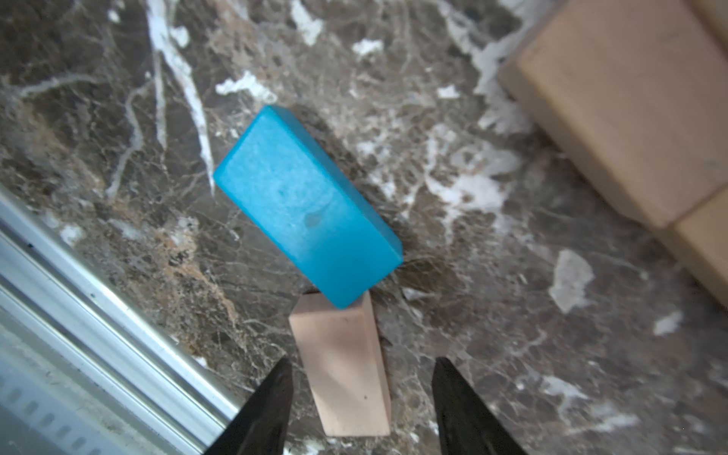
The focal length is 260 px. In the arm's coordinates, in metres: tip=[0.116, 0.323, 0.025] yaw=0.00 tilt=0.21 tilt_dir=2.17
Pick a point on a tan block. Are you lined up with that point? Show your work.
Tan block: at (337, 338)
Spot straight below the gripper: (364, 367)
Offset right in the picture ≈ -0.010 m
Offset up in the picture ≈ 0.011 m
Picture right, in the arm's axes = (cos(yaw), sin(yaw)) = (cos(0.00), sin(0.00)) = (1.000, 0.000)
Picture up, in the arm's axes = (-sin(yaw), cos(yaw)) = (0.000, 1.000)
Move = offset right * picture right + offset up * picture up = -0.010 * (1.000, 0.000) + 0.011 * (0.000, 1.000) = (-0.010, 0.011) m
Target = tip + move = (0.116, 0.323) + (-0.010, 0.011) = (0.106, 0.334) m
Distance to move = sqrt((-0.010)^2 + 0.011^2) = 0.015 m
Lined up (within 0.02 m)? 0.015 < 0.02, so yes
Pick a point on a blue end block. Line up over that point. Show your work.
Blue end block: at (276, 174)
Spot straight below the gripper: (364, 367)
Offset right in the picture ≈ -0.027 m
Offset up in the picture ≈ 0.068 m
Picture right, in the arm's axes = (cos(yaw), sin(yaw)) = (cos(0.00), sin(0.00)) = (1.000, 0.000)
Picture up, in the arm's axes = (-sin(yaw), cos(yaw)) = (0.000, 1.000)
Move = offset right * picture right + offset up * picture up = -0.027 * (1.000, 0.000) + 0.068 * (0.000, 1.000) = (-0.027, 0.068) m
Target = tip + move = (0.116, 0.323) + (-0.027, 0.068) = (0.089, 0.391) m
Distance to move = sqrt((-0.027)^2 + 0.068^2) = 0.073 m
Lined up before the move (within 0.02 m)? 0.073 >= 0.02, so no
